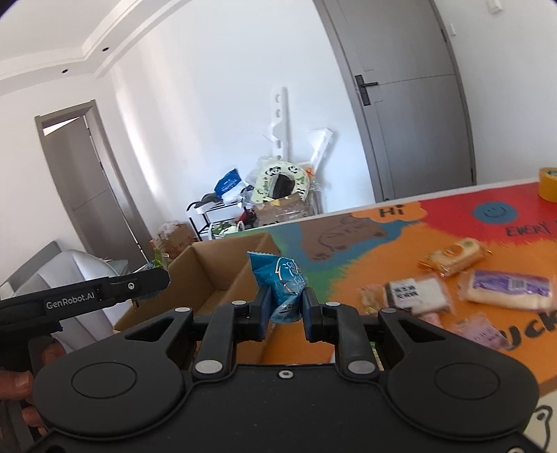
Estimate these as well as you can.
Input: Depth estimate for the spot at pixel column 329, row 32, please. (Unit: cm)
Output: 142.8 centimeters
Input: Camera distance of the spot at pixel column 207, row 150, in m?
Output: 2.139 meters
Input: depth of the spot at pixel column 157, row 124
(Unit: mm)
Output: 2140 millimeters
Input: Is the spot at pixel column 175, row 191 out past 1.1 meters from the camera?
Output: yes
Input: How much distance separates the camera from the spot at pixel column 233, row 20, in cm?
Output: 151.8 centimeters
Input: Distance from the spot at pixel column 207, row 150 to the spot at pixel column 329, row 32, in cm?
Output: 141.1 centimeters
